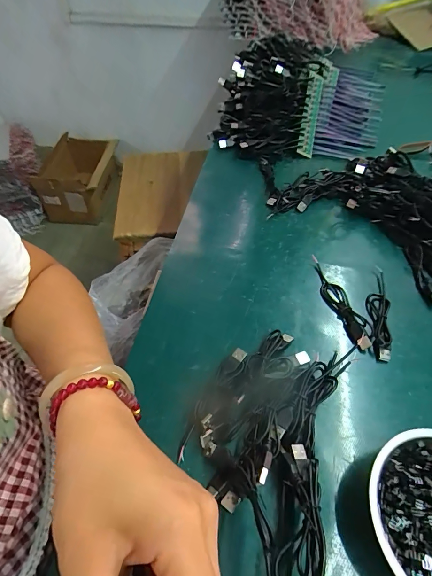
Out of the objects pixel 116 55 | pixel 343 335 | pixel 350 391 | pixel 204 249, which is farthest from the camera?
pixel 116 55

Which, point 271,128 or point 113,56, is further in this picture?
point 113,56

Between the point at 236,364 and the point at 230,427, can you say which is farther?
the point at 236,364

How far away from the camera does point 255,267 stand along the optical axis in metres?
0.438

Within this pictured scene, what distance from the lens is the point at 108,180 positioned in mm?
1655

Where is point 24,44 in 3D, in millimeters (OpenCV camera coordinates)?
(-777, -985, 1333)

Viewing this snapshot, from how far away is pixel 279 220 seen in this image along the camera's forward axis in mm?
497

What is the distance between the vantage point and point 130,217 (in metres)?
0.815

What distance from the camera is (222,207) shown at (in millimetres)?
506

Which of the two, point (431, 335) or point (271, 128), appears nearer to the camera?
point (431, 335)

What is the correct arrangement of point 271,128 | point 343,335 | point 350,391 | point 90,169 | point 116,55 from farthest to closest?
point 90,169 → point 116,55 → point 271,128 → point 343,335 → point 350,391

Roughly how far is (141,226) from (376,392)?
62.5 centimetres

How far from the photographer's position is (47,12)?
1.217 meters

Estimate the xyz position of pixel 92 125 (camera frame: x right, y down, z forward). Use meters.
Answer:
(-0.567, -0.748, 1.512)

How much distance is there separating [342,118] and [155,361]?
1.898 feet

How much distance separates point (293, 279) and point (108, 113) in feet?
4.561

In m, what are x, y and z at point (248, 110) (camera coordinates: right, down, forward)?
(0.058, -0.321, 0.594)

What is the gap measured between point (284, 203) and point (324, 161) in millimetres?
162

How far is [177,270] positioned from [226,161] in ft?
0.902

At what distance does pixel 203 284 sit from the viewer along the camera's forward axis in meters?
0.423

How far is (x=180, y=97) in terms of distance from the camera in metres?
1.181

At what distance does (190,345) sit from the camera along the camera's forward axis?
36.6 cm

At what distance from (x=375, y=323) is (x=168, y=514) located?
32.0 cm
